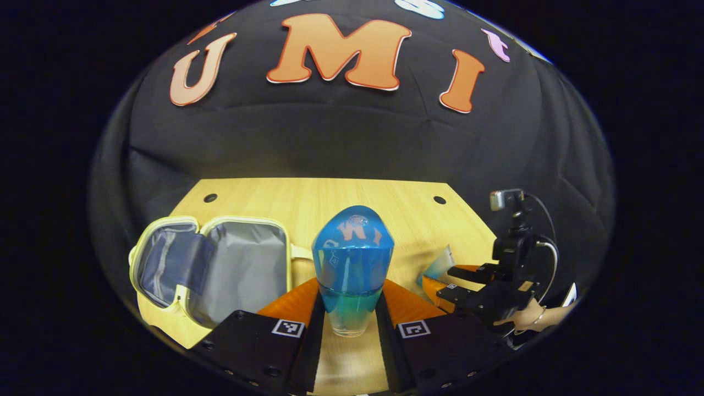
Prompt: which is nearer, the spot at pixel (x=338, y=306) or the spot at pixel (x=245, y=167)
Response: spot at pixel (x=338, y=306)

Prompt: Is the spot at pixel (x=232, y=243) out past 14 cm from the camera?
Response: yes

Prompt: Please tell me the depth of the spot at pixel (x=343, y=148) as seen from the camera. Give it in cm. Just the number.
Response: 52.0

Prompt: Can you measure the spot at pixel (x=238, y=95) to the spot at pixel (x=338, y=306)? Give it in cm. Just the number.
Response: 56.8

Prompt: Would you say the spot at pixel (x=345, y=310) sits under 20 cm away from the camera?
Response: yes

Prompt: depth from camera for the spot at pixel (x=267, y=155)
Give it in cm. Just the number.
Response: 50.1

